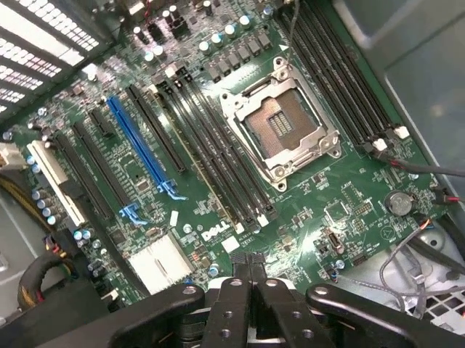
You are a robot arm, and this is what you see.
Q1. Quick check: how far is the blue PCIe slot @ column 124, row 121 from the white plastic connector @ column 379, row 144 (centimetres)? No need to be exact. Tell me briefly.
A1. Just about 22 cm.

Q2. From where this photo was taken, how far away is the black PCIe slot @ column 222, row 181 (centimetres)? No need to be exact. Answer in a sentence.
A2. Its depth is about 26 cm.

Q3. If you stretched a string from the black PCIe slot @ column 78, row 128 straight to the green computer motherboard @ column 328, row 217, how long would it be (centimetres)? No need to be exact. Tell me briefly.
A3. Somewhere around 24 cm.

